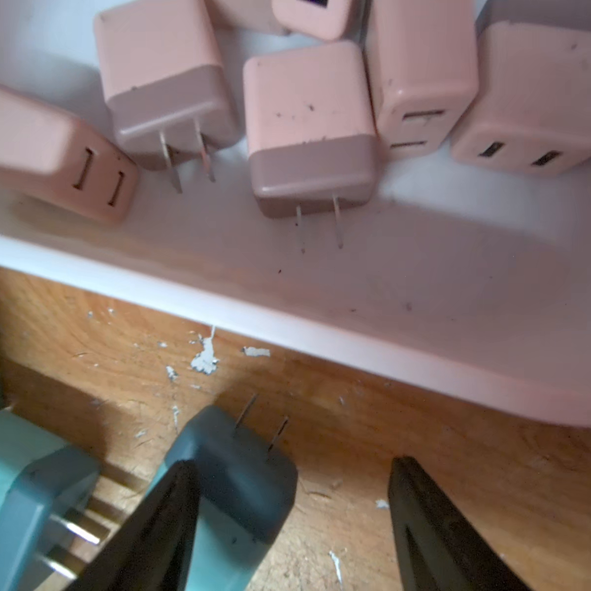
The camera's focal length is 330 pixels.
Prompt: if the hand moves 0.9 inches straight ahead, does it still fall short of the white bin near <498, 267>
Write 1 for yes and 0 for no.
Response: 1

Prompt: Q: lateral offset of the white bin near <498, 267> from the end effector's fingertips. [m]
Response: Right by 0.077 meters

